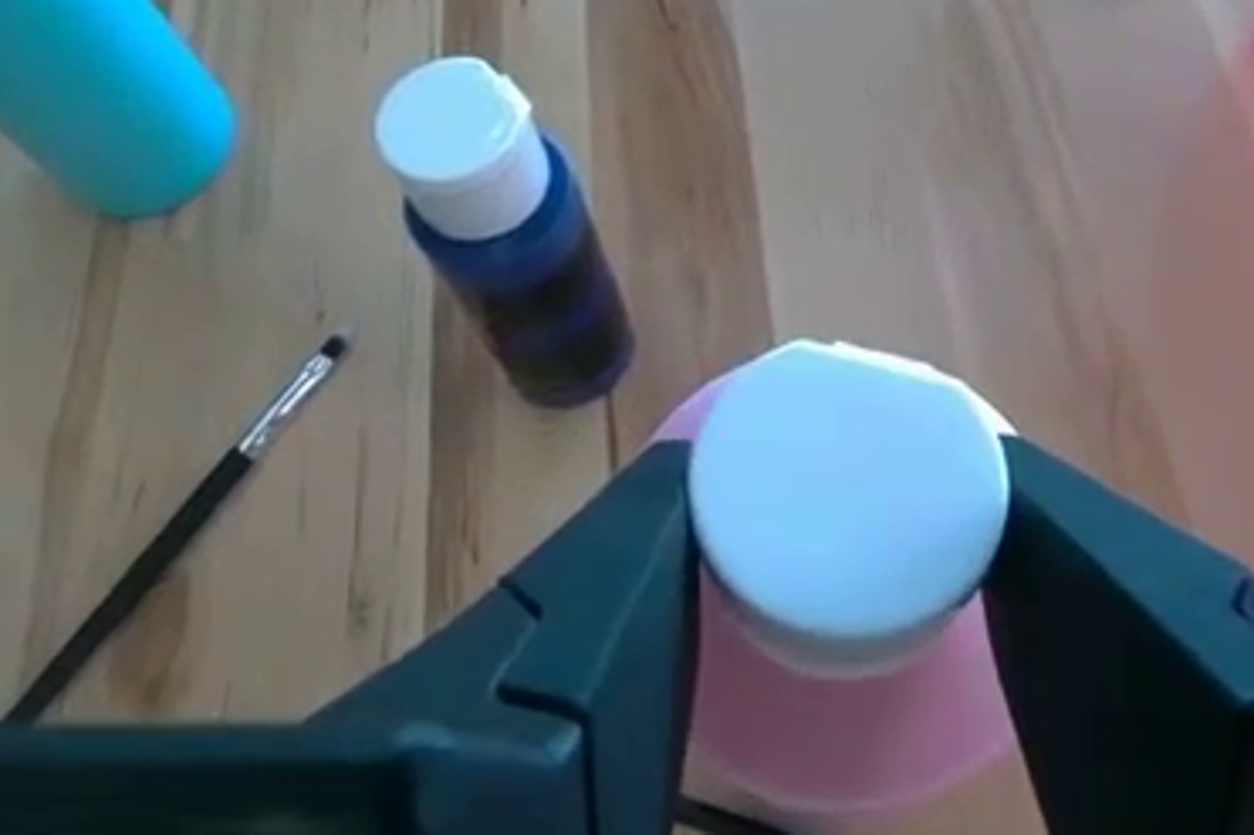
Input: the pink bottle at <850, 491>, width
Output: 22 mm
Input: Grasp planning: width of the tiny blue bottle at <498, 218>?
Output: 31 mm
